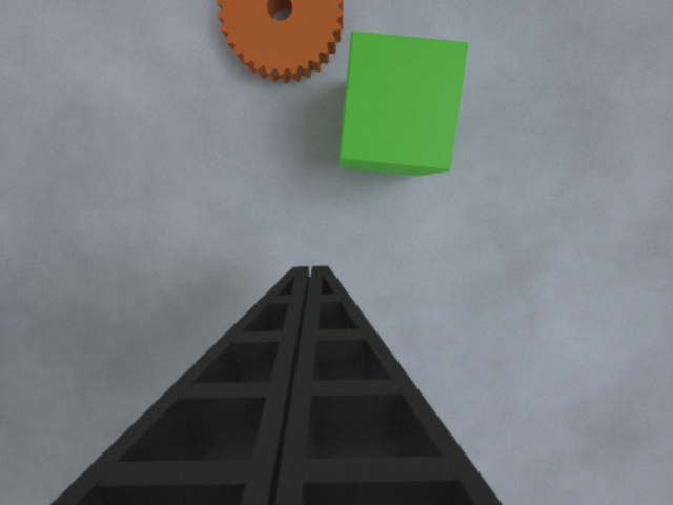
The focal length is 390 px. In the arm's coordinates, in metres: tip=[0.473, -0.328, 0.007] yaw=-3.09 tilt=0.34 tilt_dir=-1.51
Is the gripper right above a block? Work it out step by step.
Block: pixel (401, 103)
Where the gripper would land: (322, 249)
Error right in the picture ≈ 0.029 m
Error up in the picture ≈ 0.052 m
Picture right, in the arm's axes = (cos(yaw), sin(yaw)) = (cos(-3.09), sin(-3.09)) = (-0.999, -0.052)
Picture up, in the arm's axes = (-sin(yaw), cos(yaw)) = (0.052, -0.999)
Move = error right * picture right + error up * picture up = 0.029 * (-0.999, -0.052) + 0.052 * (0.052, -0.999) = (-0.026, -0.053) m
New position = tip + move = (0.473, -0.328) + (-0.026, -0.053) = (0.447, -0.381) m
Length of the move = sqrt((-0.026)^2 + (-0.053)^2) = 0.059 m
Lined up (within 0.02 m)? 0.059 >= 0.02, so no
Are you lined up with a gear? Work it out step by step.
Gear: pixel (282, 39)
Where the gripper would land: (322, 249)
Error right in the picture ≈ -0.011 m
Error up in the picture ≈ 0.085 m
Picture right, in the arm's axes = (cos(yaw), sin(yaw)) = (cos(-3.09), sin(-3.09)) = (-0.999, -0.052)
Picture up, in the arm's axes = (-sin(yaw), cos(yaw)) = (0.052, -0.999)
Move = error right * picture right + error up * picture up = -0.011 * (-0.999, -0.052) + 0.085 * (0.052, -0.999) = (0.015, -0.084) m
New position = tip + move = (0.473, -0.328) + (0.015, -0.084) = (0.488, -0.412) m
Length of the move = sqrt(0.015^2 + (-0.084)^2) = 0.085 m
Lined up (within 0.02 m)? 0.085 >= 0.02, so no
